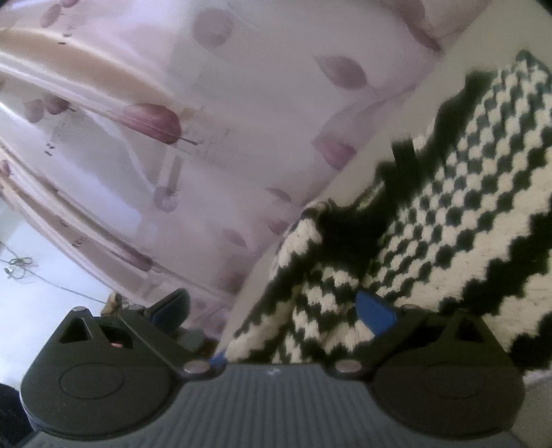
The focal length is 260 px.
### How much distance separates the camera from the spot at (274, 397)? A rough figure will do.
About 5 cm from the camera.

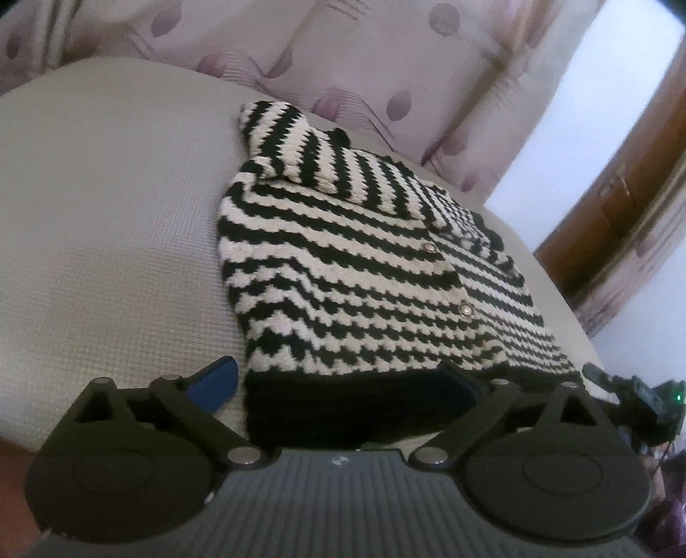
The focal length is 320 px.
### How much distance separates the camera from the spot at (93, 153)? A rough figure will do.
About 19 cm from the camera.

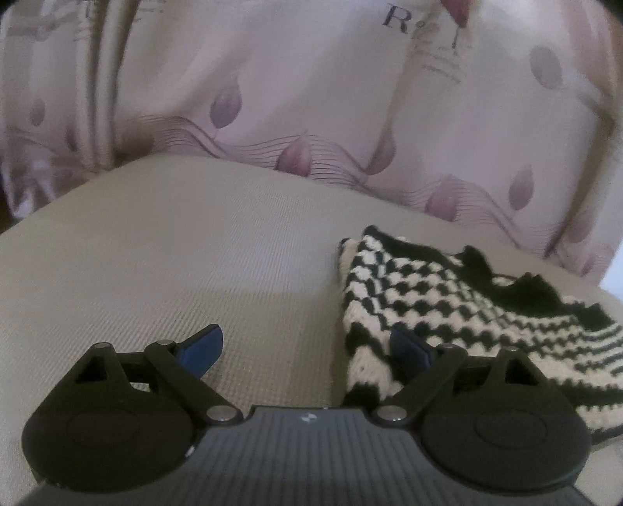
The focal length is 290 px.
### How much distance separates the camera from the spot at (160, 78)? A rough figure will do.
About 35 cm from the camera.

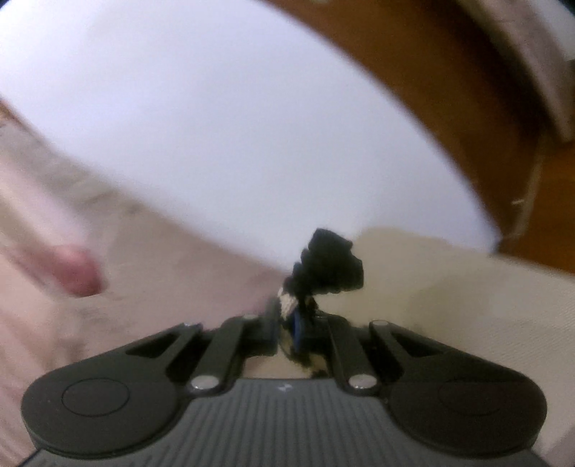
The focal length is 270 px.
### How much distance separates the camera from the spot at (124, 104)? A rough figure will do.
About 35 cm from the camera.

